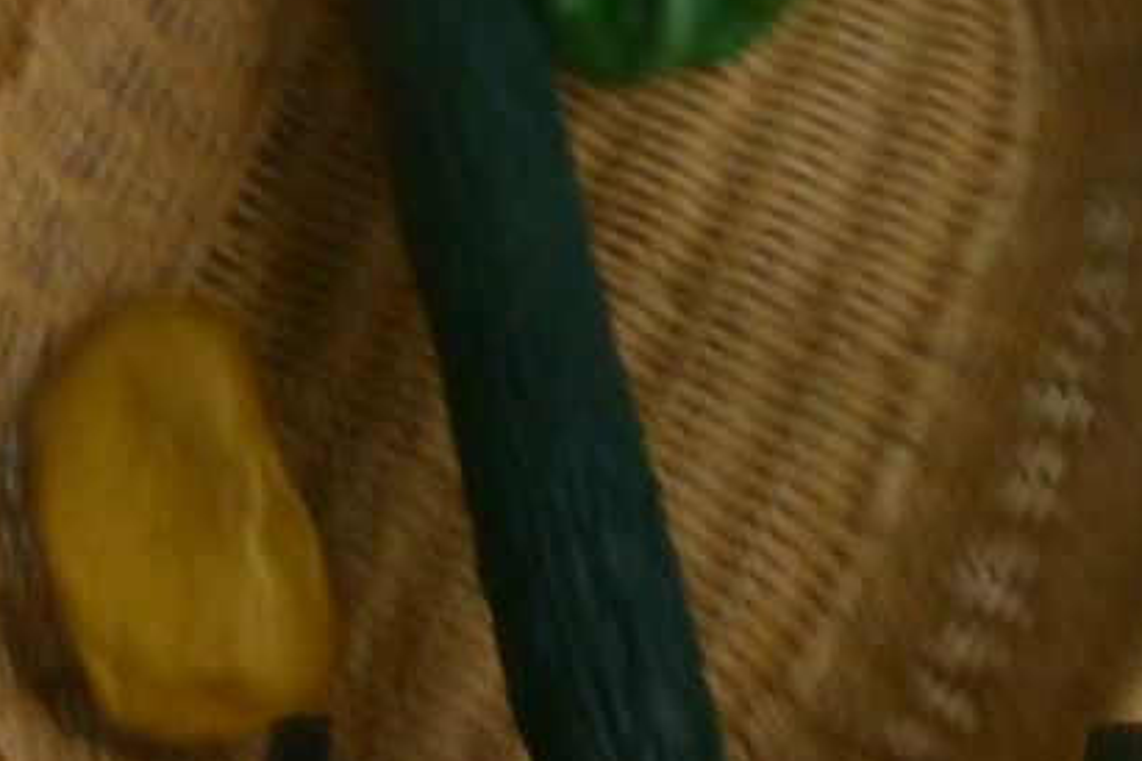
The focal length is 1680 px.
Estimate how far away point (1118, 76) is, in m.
0.375
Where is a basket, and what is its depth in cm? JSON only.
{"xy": [951, 256], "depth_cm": 37.5}
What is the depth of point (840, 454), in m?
0.365
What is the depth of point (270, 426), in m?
0.333
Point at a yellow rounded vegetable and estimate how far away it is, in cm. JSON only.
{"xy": [179, 537], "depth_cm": 32.1}
